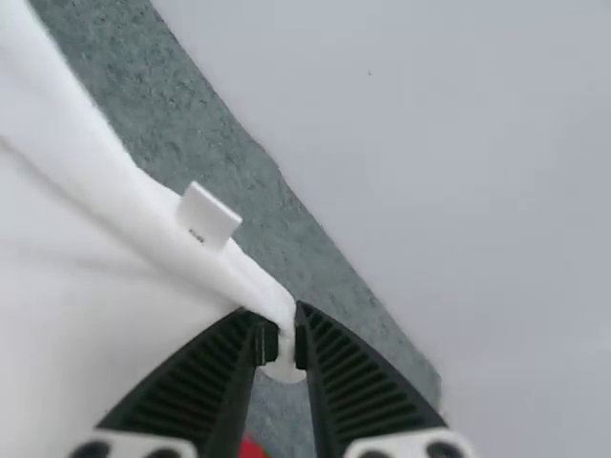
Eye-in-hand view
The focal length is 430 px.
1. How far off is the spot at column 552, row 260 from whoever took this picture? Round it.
0.46 m
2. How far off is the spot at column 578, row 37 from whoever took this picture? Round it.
0.33 m
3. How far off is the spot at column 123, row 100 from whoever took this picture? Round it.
0.29 m
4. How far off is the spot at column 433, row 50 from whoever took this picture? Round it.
0.35 m
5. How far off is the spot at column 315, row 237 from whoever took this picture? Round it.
0.43 m
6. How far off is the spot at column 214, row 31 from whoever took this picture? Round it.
0.37 m
